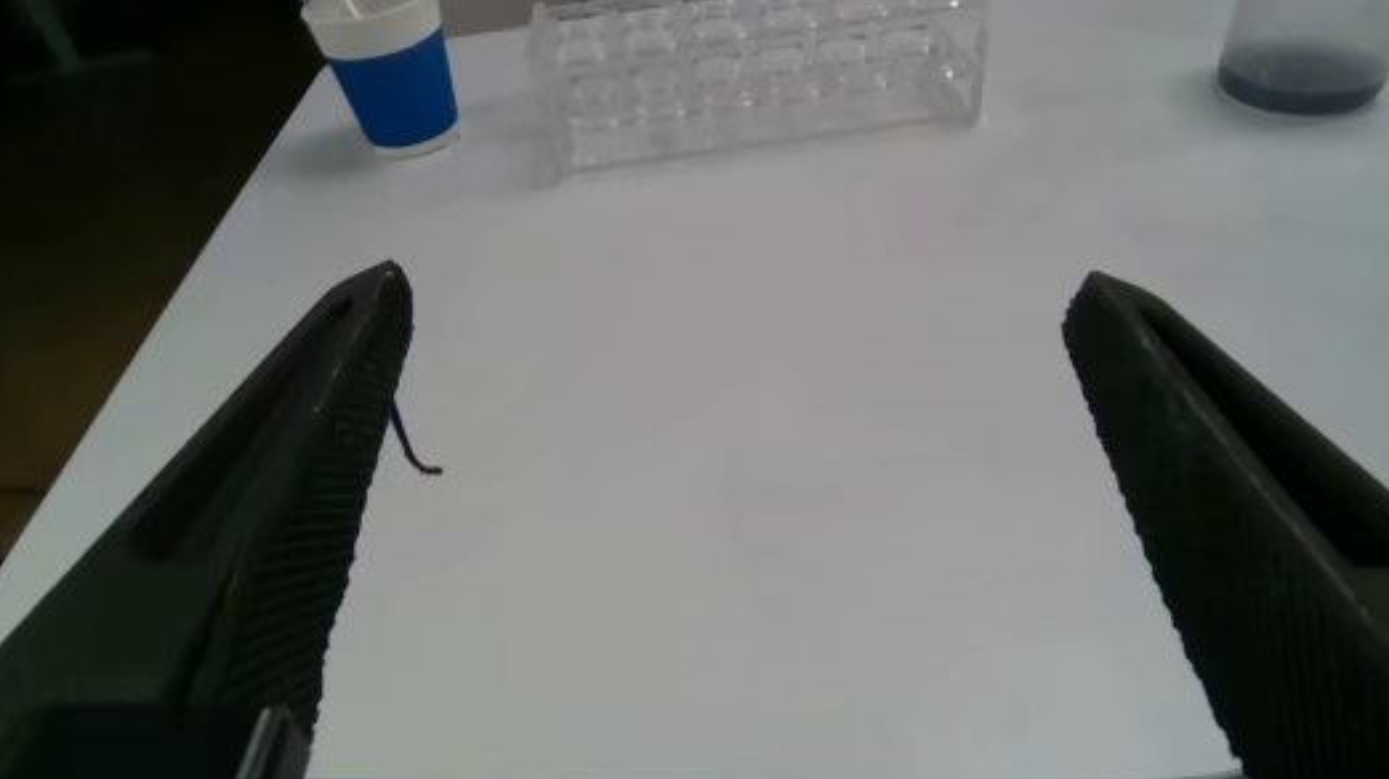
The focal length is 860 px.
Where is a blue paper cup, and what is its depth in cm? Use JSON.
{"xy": [387, 51], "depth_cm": 48.1}
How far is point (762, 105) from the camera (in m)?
0.469
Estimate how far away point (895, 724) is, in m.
0.239
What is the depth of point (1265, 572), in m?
0.078
